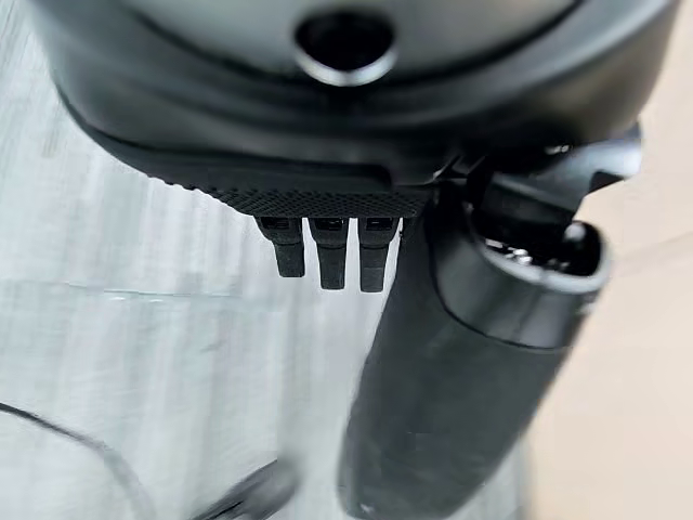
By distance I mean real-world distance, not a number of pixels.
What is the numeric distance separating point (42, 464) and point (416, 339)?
0.634 metres

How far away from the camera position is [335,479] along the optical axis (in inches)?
21.15

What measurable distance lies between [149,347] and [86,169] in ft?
1.043

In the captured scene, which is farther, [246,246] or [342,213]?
[246,246]

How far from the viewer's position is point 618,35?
0.038 meters

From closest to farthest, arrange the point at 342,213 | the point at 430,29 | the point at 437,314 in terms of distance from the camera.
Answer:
1. the point at 430,29
2. the point at 437,314
3. the point at 342,213

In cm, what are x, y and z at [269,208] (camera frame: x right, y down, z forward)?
(-2.5, -1.7, 8.7)

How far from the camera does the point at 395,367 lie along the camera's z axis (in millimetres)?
73

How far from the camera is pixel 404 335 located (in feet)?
0.231

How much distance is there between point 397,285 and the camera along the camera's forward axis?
7.2cm

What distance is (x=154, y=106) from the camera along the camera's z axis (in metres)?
0.046

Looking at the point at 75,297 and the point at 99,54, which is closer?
the point at 99,54

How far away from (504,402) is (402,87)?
57 millimetres

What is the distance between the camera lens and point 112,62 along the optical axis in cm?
4.2

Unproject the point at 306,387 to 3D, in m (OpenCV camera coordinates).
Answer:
(-0.094, 0.195, 0.559)

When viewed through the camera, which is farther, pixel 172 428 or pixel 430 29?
pixel 172 428

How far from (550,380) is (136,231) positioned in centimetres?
63.8

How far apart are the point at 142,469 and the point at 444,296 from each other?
1.961 feet

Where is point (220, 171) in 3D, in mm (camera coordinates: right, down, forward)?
(-25, -18, 58)

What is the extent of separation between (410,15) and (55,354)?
0.646 meters

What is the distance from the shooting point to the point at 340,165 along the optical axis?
0.054 meters

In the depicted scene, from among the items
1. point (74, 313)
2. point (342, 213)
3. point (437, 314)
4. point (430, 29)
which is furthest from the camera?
point (74, 313)

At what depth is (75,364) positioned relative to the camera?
1.573 ft
